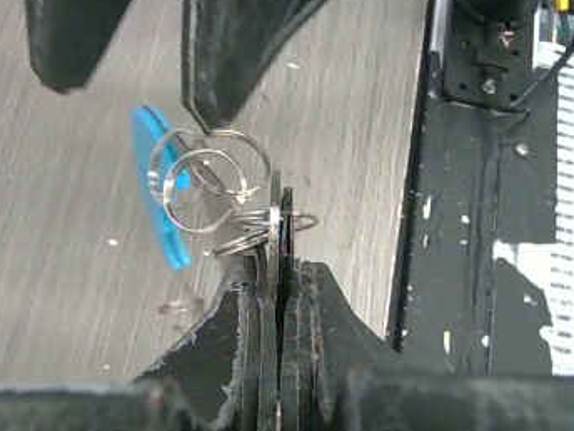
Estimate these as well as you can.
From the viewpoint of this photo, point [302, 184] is 463 mm away.
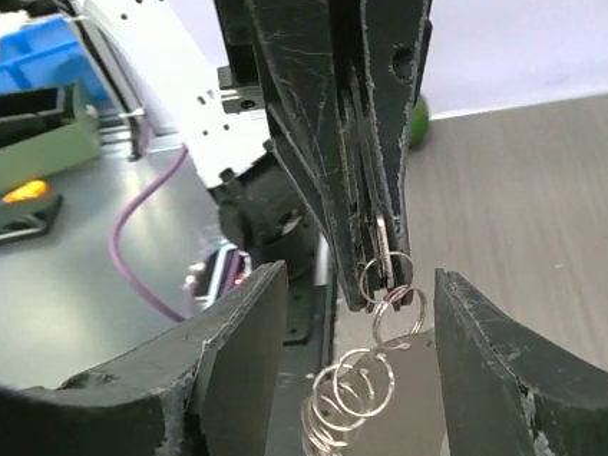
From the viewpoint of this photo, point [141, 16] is 455 mm away.
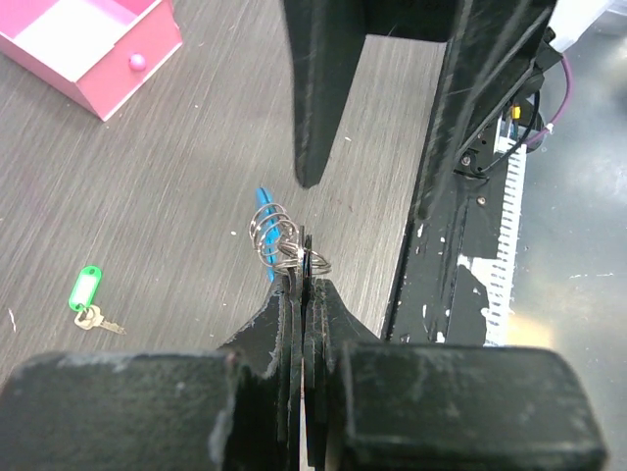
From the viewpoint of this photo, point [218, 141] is 466 mm away.
